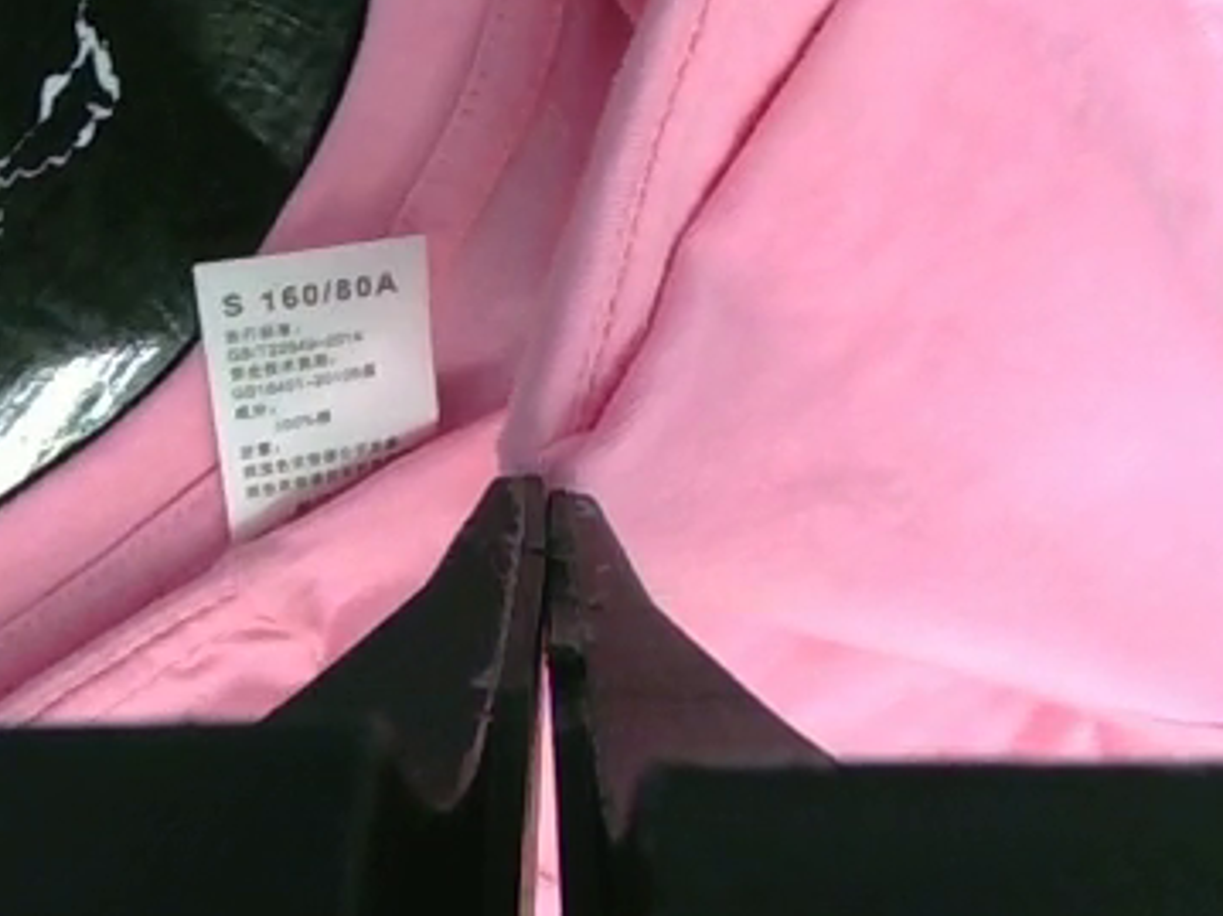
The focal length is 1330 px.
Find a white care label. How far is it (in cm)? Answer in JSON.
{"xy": [315, 338], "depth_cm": 17.7}
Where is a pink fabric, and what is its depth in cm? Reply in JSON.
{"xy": [914, 229], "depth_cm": 21.1}
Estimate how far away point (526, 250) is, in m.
0.185
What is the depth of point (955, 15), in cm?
20.1
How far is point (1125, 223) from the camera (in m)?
0.233
